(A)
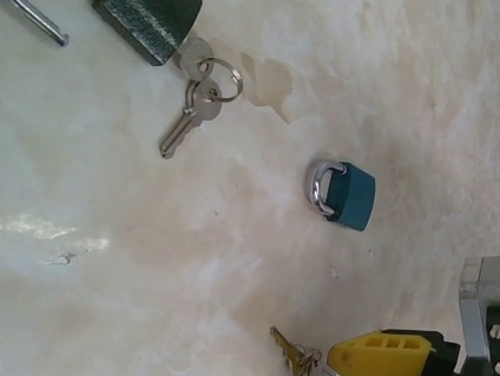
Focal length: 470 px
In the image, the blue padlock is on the right.
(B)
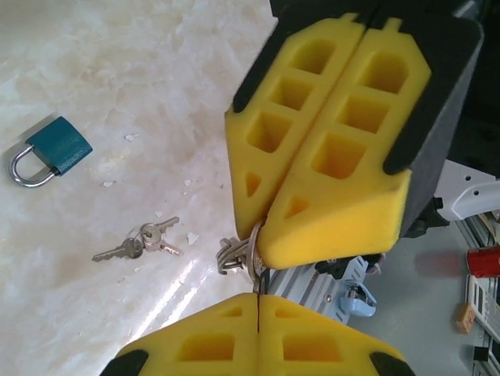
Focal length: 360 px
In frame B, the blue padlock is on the left.
